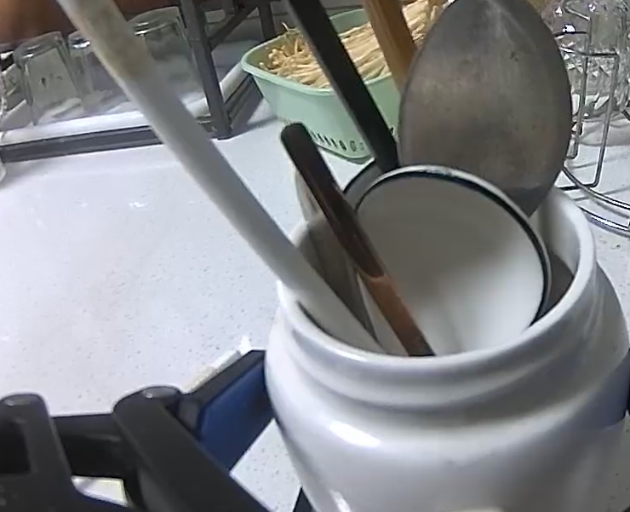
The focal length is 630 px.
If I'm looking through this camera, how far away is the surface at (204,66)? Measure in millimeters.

Measured from the camera, the surface at (204,66) is 453 mm away.

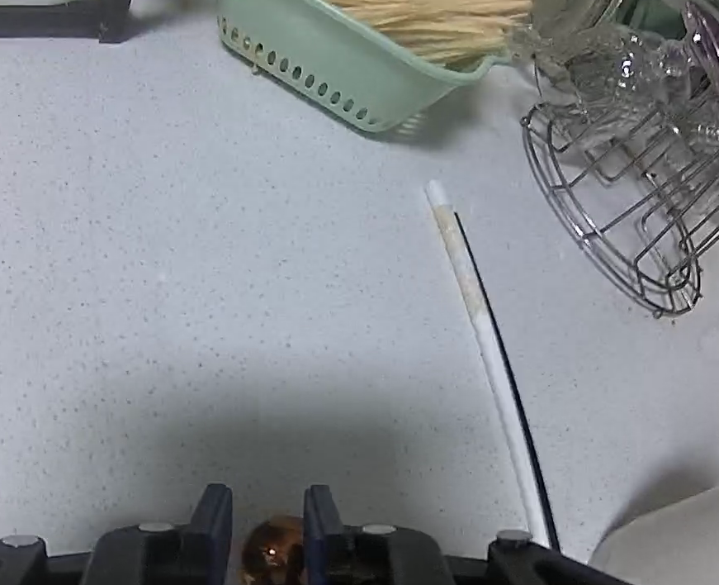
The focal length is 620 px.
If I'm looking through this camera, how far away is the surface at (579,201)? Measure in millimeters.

Measured from the camera, the surface at (579,201) is 375 mm away.

